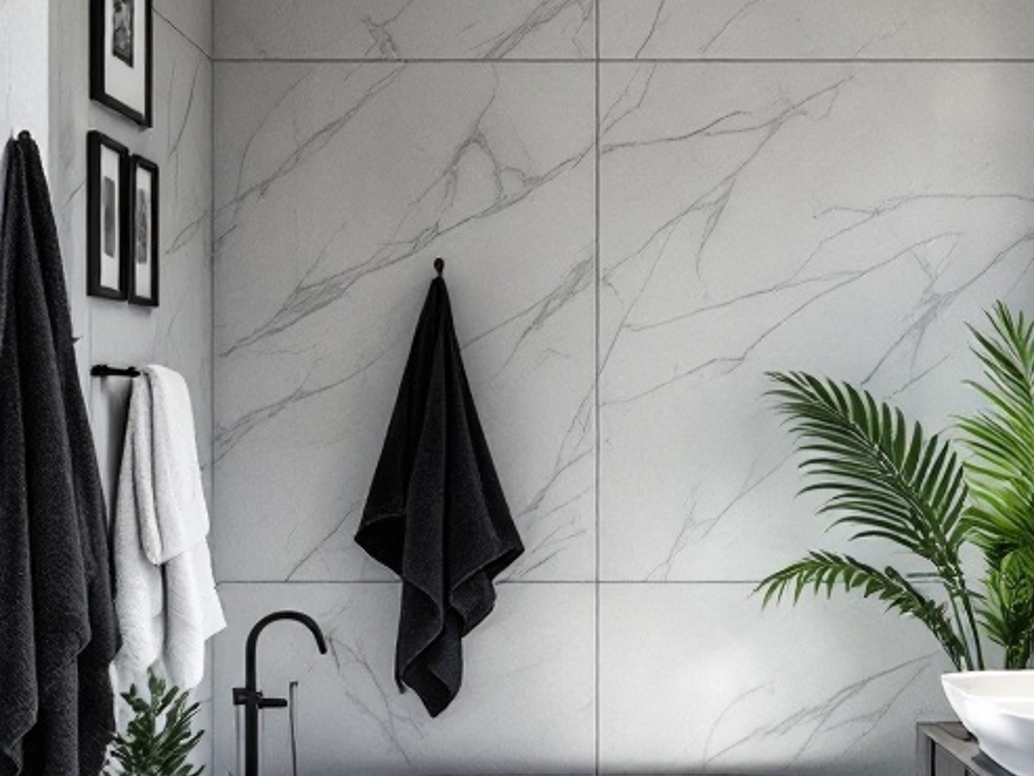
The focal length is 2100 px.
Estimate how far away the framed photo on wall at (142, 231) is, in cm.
438.7
